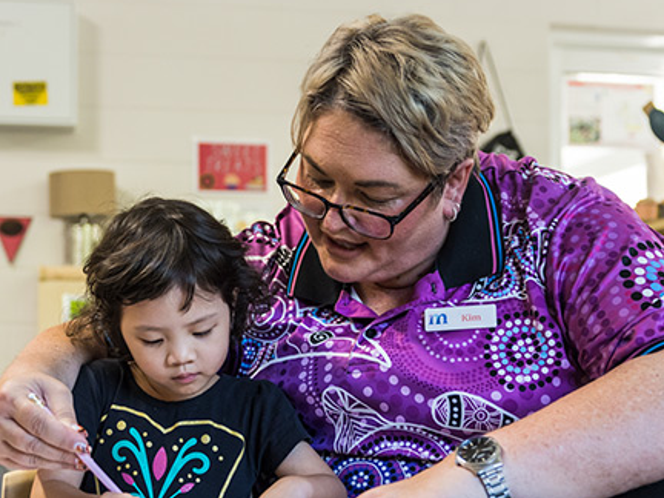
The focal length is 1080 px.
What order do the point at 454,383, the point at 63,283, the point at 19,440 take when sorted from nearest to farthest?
the point at 19,440, the point at 454,383, the point at 63,283

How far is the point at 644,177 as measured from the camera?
17.1 feet

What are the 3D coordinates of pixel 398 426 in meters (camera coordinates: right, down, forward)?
(0.09, 0.25, 1.52)

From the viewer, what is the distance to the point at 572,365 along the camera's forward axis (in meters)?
1.53

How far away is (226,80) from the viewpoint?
15.6 feet

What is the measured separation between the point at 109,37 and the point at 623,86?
243cm

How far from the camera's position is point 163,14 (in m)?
4.72

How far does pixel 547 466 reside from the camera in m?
1.19

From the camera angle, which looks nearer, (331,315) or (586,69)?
(331,315)

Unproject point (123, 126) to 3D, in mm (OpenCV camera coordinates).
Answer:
(-899, -528, 4639)

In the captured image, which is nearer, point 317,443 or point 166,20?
point 317,443

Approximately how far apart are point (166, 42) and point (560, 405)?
376 cm

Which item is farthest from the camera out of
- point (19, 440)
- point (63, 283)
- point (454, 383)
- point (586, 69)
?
point (586, 69)

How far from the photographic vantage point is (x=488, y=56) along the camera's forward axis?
16.4 ft

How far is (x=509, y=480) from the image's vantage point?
116 centimetres

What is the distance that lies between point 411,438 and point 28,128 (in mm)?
3401

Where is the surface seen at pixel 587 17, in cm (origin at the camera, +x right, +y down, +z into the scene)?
(119, -107, 517)

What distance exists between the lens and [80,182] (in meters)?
4.30

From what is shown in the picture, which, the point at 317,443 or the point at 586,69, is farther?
the point at 586,69

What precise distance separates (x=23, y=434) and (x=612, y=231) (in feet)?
2.67

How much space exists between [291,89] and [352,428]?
3.42 m

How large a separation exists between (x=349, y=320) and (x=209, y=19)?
11.2ft

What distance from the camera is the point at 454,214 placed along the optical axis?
162cm
